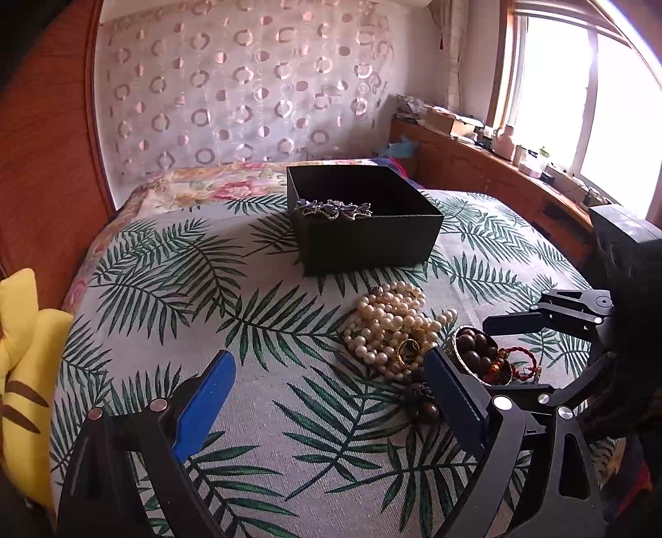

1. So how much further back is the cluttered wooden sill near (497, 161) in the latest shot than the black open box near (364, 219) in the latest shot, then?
~918 mm
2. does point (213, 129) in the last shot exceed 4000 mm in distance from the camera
No
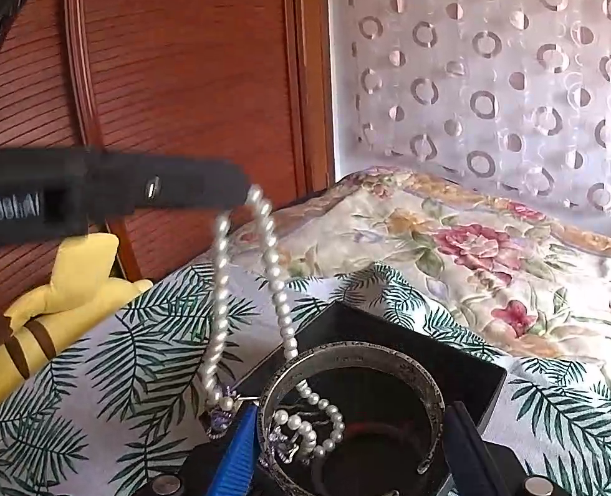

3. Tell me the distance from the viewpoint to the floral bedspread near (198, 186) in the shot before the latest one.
~1014 mm
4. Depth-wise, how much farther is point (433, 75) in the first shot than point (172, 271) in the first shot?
~1350 mm
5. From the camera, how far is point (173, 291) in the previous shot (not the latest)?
~194 mm
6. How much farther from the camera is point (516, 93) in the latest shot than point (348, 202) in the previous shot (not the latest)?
1239 mm
